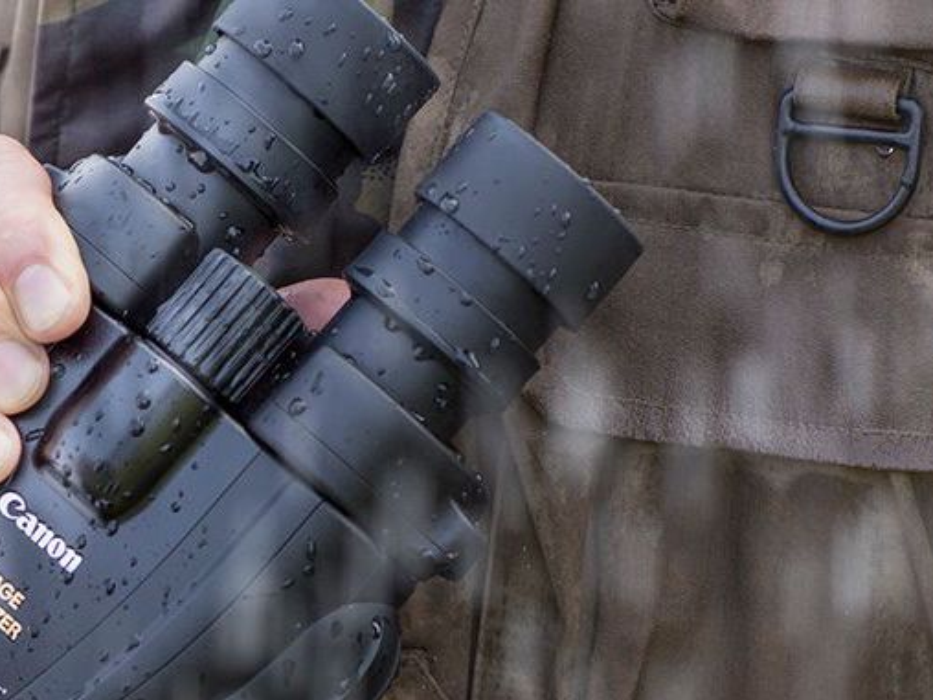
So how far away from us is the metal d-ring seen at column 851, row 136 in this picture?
Looks like 27.0 in.

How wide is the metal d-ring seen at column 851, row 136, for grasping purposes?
1.3 in, roughly.

